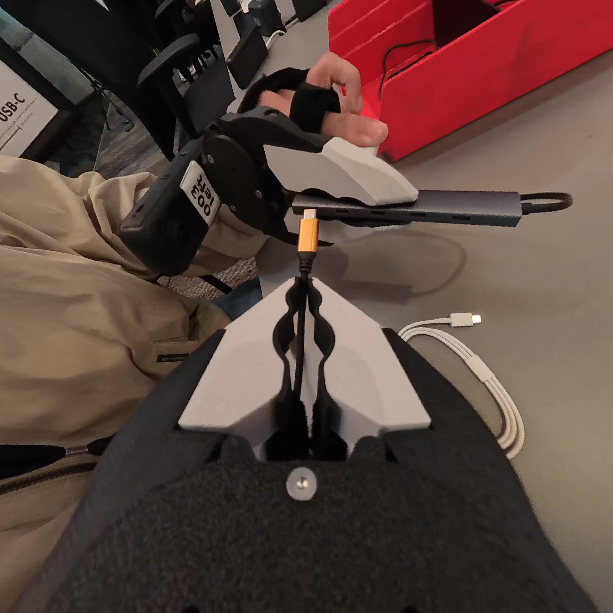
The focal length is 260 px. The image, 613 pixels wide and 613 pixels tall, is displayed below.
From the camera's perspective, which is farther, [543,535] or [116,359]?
[116,359]

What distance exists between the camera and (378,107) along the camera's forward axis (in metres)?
0.387

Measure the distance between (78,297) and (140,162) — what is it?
9.237 ft

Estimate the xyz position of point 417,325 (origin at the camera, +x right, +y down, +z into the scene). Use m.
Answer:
(0.108, 0.019, 0.252)

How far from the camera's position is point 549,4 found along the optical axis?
223 mm

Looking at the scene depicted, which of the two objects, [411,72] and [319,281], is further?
[411,72]

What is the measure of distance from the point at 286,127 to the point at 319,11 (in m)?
0.768

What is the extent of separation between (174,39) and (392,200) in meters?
2.073

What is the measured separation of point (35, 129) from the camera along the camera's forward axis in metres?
0.419

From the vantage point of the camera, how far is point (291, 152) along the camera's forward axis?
14.5 cm

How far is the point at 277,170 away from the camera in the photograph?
16.1 centimetres

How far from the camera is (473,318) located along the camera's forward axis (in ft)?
0.765

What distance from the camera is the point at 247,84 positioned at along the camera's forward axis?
0.604 m

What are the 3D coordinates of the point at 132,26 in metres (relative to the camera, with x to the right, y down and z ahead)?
(-0.987, -1.584, 1.454)

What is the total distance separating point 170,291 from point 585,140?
0.498 metres

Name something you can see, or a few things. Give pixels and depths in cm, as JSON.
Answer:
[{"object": "grey table", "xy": [530, 282], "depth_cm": 23.0}, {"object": "beige jacket", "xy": [76, 298], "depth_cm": 24.4}]

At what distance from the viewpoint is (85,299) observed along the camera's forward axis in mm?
250
